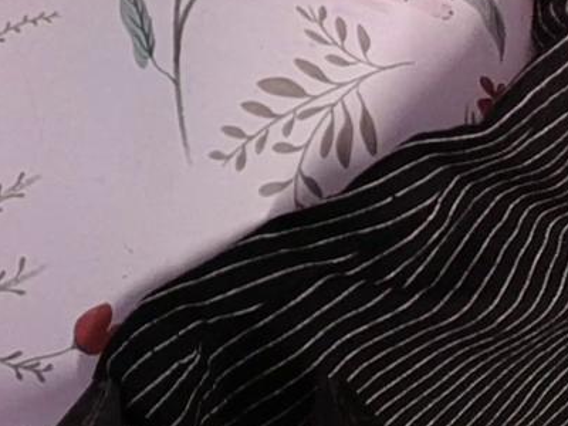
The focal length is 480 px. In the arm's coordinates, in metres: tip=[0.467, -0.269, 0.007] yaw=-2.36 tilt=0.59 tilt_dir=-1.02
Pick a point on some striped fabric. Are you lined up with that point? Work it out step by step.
Striped fabric: at (484, 287)
Where the gripper would land: (220, 399)
Gap right in the picture ~ 0.062 m
Gap up in the picture ~ 0.021 m
Picture right, in the arm's axes = (cos(yaw), sin(yaw)) = (cos(-2.36), sin(-2.36)) = (-0.710, -0.704)
Picture up, in the arm's axes = (-sin(yaw), cos(yaw)) = (0.704, -0.710)
Move = gap right * picture right + gap up * picture up = 0.062 * (-0.710, -0.704) + 0.021 * (0.704, -0.710) = (-0.029, -0.059) m
Target = tip + move = (0.467, -0.269) + (-0.029, -0.059) = (0.438, -0.328) m
Distance to move = sqrt((-0.029)**2 + (-0.059)**2) = 0.066 m
Lined up (within 0.02 m)? 0.066 >= 0.02, so no
